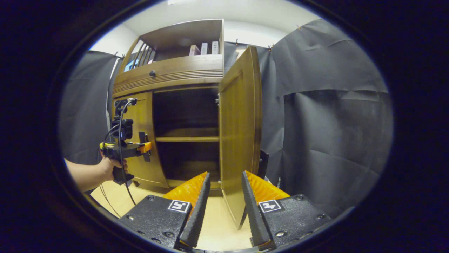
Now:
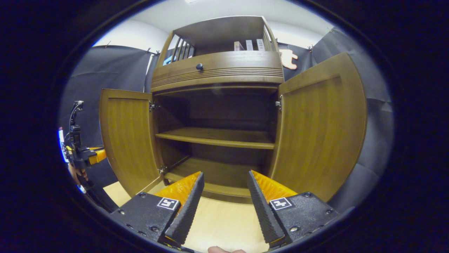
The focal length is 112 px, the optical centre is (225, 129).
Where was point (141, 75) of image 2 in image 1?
[106, 80]
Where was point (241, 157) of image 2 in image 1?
[199, 153]
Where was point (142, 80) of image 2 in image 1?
[106, 86]
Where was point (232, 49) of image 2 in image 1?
[187, 52]
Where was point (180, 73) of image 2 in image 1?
[137, 80]
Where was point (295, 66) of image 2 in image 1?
hidden
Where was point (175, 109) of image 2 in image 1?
hidden
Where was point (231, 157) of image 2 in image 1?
[189, 155]
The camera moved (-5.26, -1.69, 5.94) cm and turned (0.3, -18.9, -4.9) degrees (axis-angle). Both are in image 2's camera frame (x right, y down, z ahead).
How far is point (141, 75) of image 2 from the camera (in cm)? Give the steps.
Same point in image 1: (106, 80)
Lens distortion: too large to triangulate
Depth ≈ 77.0 cm
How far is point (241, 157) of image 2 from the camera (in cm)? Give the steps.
Same point in image 1: (199, 153)
Lens distortion: too large to triangulate
Depth ≈ 71.2 cm
